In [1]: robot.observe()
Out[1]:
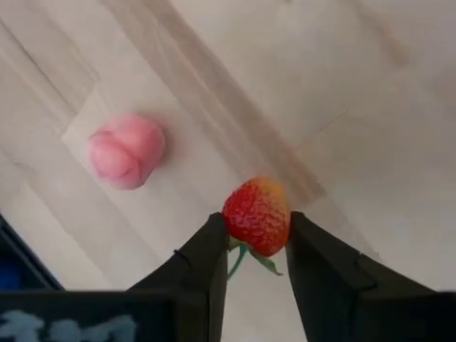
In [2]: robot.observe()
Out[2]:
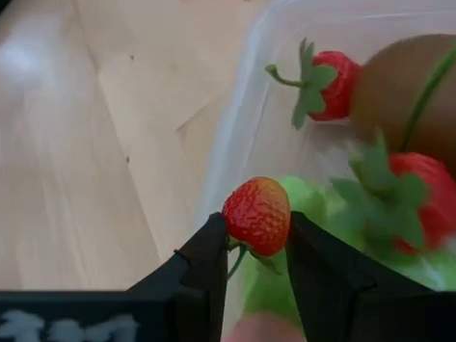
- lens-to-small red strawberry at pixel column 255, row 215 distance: 9.3 centimeters
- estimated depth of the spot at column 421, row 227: 9.2 centimeters
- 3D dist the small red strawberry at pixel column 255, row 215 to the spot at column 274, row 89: 11.2 centimeters
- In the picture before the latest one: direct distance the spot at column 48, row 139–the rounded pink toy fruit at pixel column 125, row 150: 7.3 centimeters
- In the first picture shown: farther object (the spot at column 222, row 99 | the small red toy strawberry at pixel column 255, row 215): the spot at column 222, row 99
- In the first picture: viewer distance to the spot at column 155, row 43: 12.5 centimeters
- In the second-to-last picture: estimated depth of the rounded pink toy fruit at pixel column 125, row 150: 12.2 centimeters
